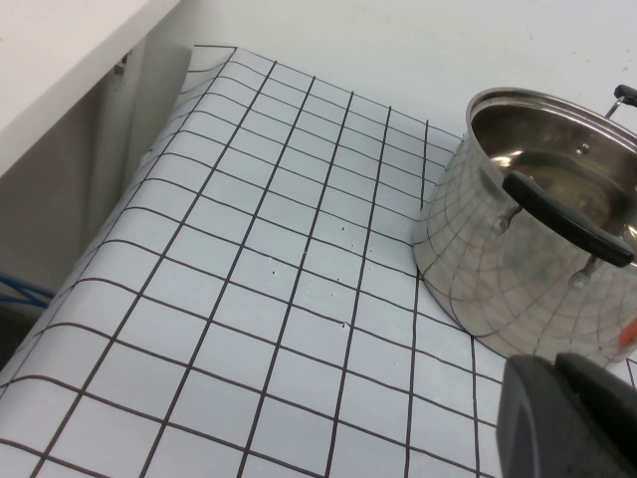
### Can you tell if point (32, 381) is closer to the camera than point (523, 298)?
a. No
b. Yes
b

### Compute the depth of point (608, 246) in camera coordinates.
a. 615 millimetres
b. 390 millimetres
b

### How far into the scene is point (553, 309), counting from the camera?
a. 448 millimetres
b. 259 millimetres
a

